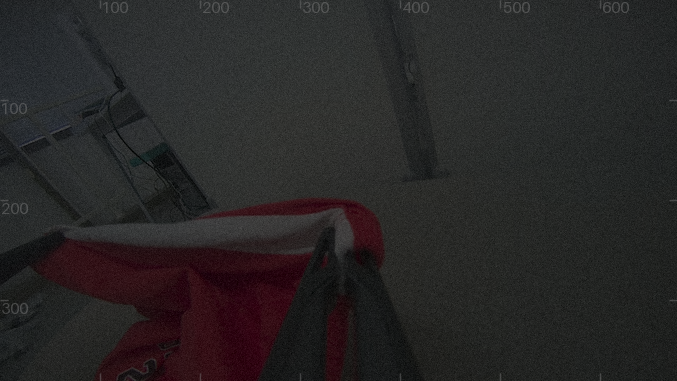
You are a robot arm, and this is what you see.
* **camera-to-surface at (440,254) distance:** 22.9cm.
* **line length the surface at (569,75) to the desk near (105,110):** 143.1cm.
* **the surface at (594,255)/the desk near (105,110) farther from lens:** The desk near (105,110).
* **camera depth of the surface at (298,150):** 77.7cm.
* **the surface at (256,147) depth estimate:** 85.3cm.
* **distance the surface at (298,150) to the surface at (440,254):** 61.1cm.
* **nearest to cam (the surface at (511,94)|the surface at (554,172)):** The surface at (554,172).
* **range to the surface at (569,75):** 41.5cm.
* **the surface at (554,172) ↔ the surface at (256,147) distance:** 77.1cm.
